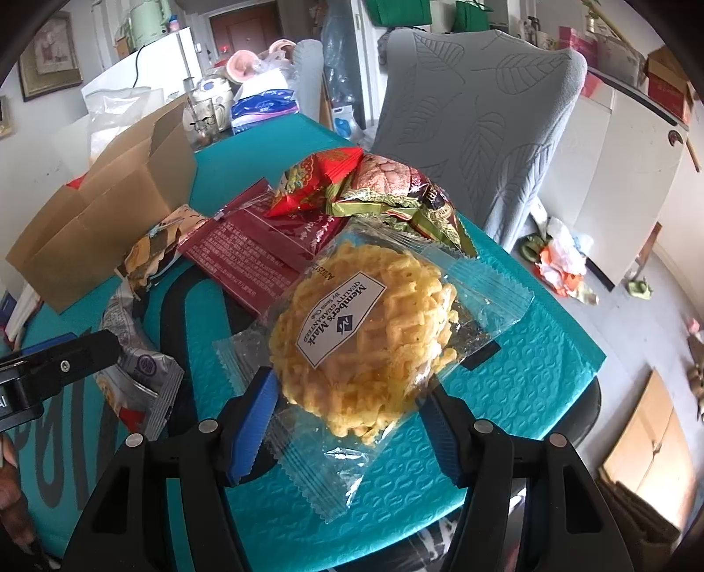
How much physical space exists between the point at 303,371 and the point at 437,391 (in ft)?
0.176

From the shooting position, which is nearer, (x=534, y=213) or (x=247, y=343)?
(x=247, y=343)

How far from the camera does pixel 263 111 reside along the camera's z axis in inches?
17.59

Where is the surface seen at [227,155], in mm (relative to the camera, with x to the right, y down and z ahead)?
(-190, -233, 360)

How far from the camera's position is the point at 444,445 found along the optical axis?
0.075 metres

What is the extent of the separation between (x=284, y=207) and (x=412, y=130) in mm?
408

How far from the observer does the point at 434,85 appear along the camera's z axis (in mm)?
358

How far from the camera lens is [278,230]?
17.8 cm

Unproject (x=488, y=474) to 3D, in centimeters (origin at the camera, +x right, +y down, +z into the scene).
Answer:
(3.6, 4.4, 5.1)

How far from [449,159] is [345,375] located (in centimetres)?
41.1

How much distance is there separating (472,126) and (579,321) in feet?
3.505

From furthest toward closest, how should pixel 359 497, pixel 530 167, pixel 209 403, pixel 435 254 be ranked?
pixel 530 167 > pixel 435 254 > pixel 209 403 > pixel 359 497

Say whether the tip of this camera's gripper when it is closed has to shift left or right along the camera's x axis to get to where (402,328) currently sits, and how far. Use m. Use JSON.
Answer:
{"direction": "right", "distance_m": 0.020}

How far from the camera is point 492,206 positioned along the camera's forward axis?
0.324 m

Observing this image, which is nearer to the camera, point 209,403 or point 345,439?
point 345,439

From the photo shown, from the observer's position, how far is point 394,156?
0.487 m

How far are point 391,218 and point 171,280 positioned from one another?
181 millimetres

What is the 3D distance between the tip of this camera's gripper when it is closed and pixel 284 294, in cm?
6.2

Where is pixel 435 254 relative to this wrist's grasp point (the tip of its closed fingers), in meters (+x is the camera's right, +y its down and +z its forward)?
(0.051, -0.063, 0.021)

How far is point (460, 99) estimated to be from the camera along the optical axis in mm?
325

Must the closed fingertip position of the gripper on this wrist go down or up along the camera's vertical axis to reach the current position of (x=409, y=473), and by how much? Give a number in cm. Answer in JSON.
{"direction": "down", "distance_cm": 3.6}

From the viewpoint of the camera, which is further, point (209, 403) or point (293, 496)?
point (209, 403)

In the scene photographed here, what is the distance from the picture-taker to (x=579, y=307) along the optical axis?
0.912 metres

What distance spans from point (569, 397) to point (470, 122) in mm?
403

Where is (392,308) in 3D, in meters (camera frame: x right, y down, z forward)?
(0.018, 0.003, 0.106)

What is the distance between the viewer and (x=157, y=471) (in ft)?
0.175

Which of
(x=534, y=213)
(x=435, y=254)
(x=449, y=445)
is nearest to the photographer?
(x=449, y=445)
